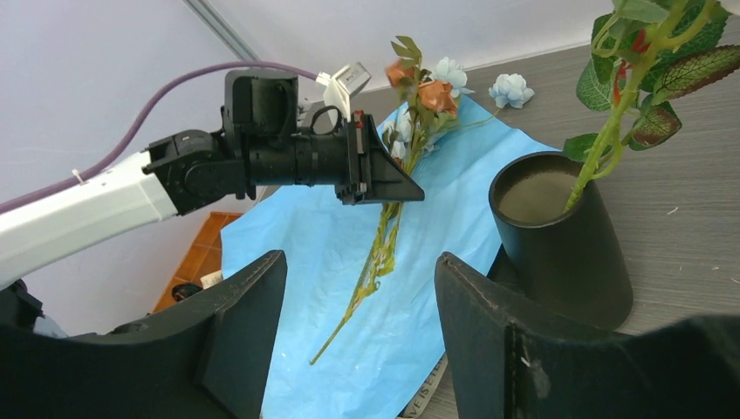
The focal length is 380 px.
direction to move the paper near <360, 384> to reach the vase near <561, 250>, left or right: right
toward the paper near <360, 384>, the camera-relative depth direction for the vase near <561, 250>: farther
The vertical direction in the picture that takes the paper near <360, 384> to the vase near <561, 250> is up.
